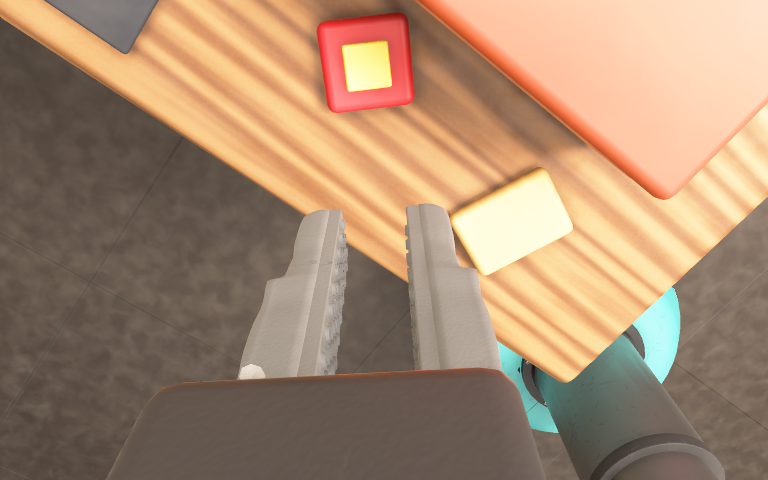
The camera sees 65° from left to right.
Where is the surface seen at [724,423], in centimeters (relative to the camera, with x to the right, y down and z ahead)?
(88.0, 47.4, 155.4)

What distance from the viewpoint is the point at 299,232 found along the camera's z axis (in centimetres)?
15.4

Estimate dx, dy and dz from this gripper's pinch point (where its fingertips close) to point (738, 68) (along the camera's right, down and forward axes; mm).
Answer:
(183, -86, 138)

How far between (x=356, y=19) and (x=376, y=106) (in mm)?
57

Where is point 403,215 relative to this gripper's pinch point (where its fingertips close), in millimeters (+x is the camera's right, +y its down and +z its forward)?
(17, -17, 285)

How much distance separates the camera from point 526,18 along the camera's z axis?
0.956 feet

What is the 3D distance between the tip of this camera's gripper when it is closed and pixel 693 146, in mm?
234

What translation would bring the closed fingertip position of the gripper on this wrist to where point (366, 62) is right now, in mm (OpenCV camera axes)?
(-9, -113, 220)

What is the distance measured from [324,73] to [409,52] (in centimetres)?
5.7

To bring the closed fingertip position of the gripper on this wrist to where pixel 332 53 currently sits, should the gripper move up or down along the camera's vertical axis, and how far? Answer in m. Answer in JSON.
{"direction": "up", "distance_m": 0.119}

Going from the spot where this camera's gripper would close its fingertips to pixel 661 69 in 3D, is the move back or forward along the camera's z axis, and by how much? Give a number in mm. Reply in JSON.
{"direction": "forward", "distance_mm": 137}

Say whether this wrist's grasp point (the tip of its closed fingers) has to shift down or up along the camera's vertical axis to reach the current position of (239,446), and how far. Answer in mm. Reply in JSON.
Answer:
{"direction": "down", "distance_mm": 17}

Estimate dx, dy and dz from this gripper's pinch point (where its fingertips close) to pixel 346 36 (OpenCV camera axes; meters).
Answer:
(-0.022, -0.129, 0.216)

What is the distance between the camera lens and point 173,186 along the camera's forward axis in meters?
1.206

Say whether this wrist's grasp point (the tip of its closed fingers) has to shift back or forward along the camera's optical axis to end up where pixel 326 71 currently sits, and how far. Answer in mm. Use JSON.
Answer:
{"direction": "forward", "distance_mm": 226}

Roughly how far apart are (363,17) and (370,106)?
56mm

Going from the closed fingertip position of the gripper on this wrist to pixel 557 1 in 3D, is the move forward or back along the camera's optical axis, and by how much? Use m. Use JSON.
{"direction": "forward", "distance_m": 0.120}

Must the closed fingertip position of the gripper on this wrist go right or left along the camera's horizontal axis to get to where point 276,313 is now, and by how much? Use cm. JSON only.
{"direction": "left", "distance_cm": 1.9}

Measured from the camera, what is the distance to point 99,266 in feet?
4.176

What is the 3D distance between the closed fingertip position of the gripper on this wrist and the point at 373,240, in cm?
29.3
